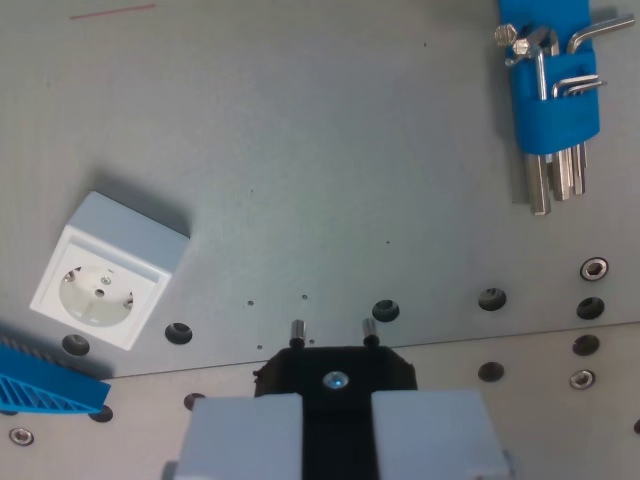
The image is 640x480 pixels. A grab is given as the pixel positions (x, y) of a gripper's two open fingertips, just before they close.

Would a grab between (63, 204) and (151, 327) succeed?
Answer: Yes

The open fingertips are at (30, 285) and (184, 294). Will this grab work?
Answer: Yes

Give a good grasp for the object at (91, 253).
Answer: [[42, 237], [178, 297]]

